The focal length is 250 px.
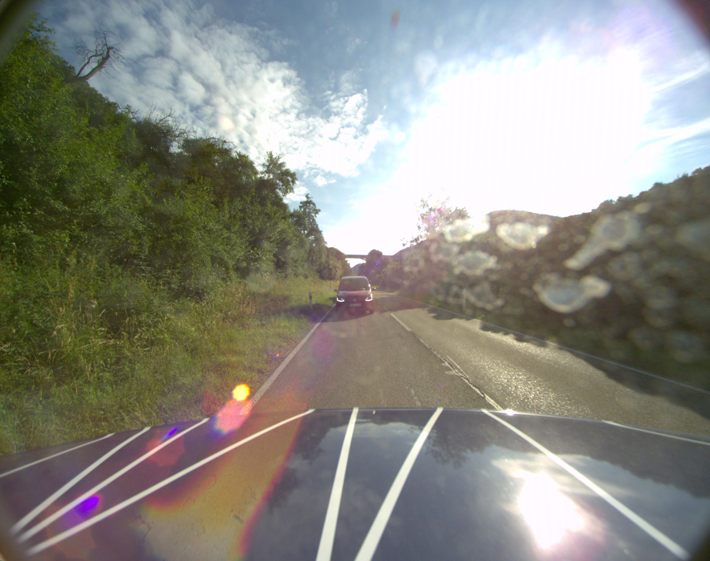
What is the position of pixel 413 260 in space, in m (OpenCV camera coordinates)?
(10.25, -4.11, 44.76)

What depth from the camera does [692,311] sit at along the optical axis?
20.2 ft

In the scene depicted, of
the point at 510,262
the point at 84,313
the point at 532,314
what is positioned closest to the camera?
the point at 84,313

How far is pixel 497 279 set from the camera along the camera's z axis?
14782 mm

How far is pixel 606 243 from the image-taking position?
25.2 ft

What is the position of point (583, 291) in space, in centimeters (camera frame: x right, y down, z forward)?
(882, 32, 969)

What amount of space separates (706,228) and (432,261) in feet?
85.5

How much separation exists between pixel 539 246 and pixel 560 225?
1.16m

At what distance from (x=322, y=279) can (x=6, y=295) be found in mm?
37392

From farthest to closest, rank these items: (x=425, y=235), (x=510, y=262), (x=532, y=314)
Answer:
1. (x=425, y=235)
2. (x=510, y=262)
3. (x=532, y=314)

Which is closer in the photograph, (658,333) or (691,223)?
(691,223)

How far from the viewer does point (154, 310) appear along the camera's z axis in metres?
4.52

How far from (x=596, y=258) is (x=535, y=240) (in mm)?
4820

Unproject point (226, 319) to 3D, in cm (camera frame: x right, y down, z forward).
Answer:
(-378, 106, 725)

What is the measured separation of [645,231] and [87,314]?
1255cm

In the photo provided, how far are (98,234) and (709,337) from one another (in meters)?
14.9

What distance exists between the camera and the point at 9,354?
2.79 m

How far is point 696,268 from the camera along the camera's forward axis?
577cm

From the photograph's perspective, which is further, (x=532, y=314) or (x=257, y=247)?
(x=257, y=247)

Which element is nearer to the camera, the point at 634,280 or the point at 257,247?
the point at 634,280

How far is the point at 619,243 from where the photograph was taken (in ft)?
24.5

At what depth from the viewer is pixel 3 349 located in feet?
9.06

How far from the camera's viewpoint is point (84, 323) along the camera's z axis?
4.00m
